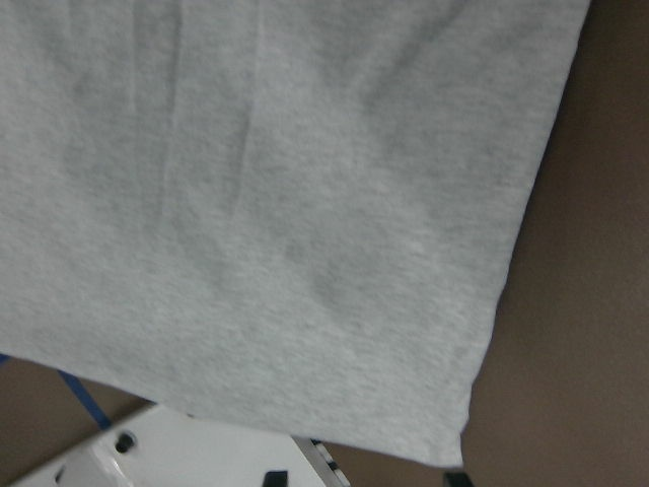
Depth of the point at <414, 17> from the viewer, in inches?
About 5.3 in
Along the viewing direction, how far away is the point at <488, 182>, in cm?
About 14.4 cm
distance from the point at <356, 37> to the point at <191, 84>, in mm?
About 55 mm
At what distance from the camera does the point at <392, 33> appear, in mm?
About 137 mm
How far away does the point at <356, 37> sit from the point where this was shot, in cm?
About 13.9 cm
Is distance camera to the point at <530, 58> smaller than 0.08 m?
No
